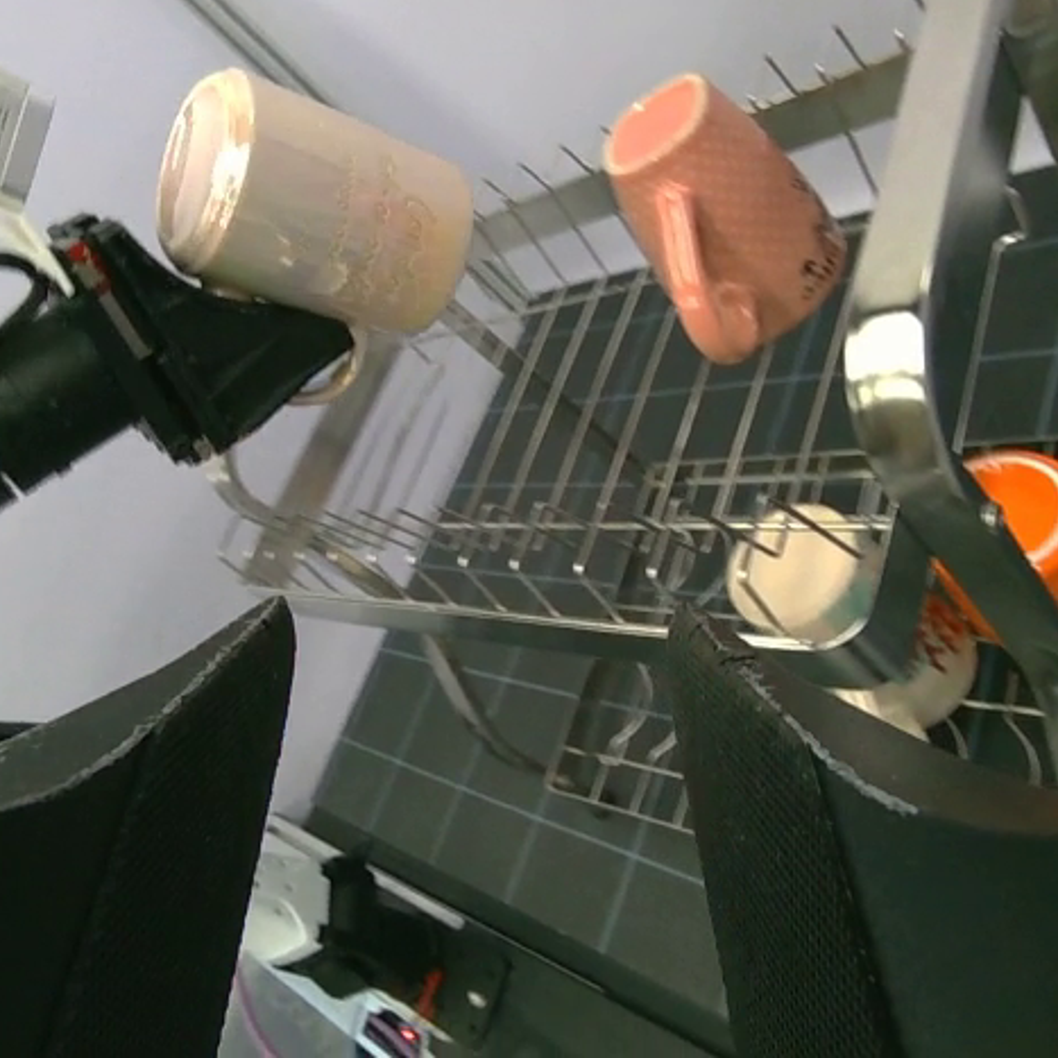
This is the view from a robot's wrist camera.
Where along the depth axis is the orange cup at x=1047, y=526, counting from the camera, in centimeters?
In camera coordinates, the orange cup at x=1047, y=526 has a depth of 44.7 cm.
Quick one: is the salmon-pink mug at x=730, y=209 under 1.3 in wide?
no
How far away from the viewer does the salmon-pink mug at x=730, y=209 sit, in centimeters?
In camera coordinates, the salmon-pink mug at x=730, y=209 has a depth of 31.2 cm.
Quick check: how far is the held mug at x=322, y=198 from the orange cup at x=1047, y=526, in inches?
The held mug at x=322, y=198 and the orange cup at x=1047, y=526 sit about 15.2 in from each other.
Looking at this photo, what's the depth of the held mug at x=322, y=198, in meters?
From the lens, the held mug at x=322, y=198 is about 0.357 m away.
